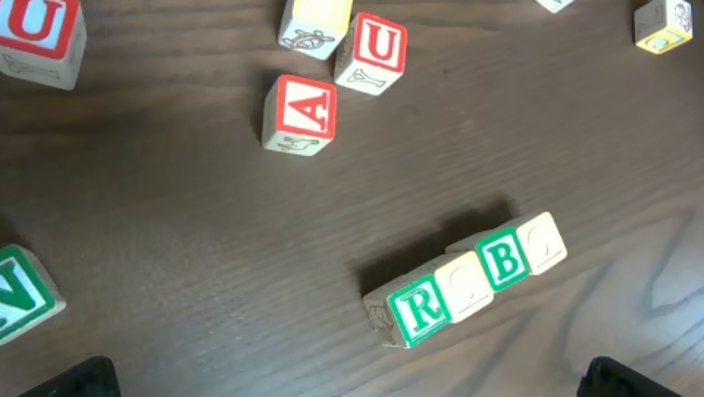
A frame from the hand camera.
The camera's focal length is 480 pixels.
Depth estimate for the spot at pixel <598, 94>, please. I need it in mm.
371
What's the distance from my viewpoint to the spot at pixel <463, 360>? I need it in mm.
278
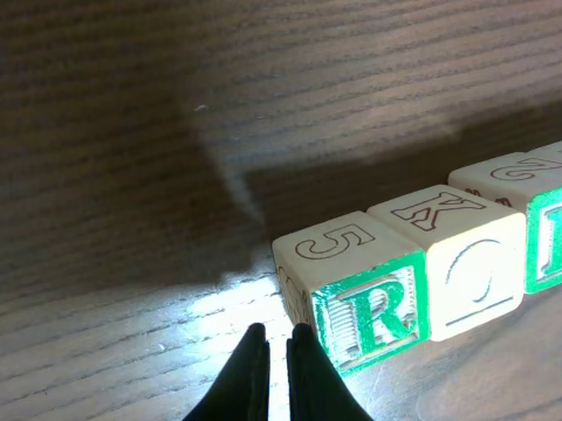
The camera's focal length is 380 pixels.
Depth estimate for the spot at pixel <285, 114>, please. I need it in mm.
100
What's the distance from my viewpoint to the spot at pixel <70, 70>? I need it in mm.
83
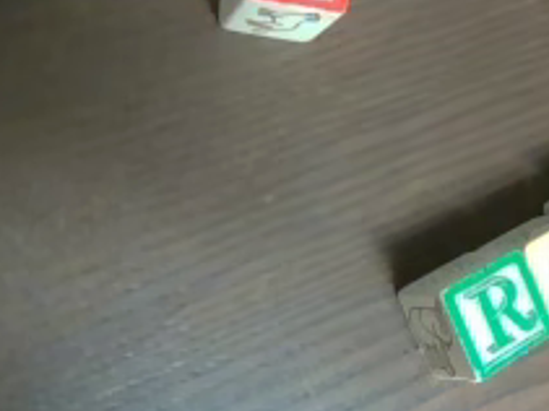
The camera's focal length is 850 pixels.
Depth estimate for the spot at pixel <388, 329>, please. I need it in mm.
260
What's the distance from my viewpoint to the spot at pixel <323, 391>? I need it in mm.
252
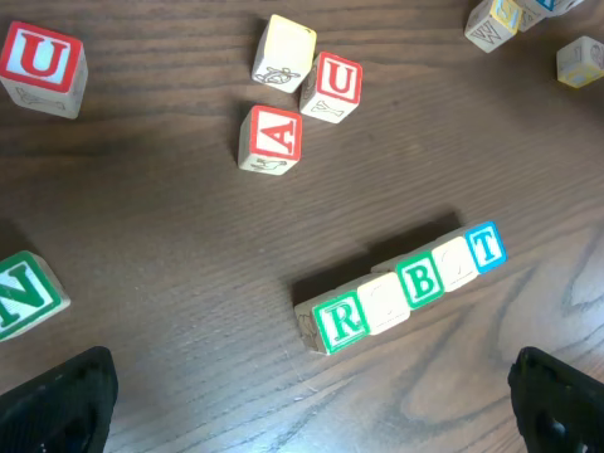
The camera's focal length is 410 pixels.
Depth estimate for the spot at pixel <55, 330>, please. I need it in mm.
205
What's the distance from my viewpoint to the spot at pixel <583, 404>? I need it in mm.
70
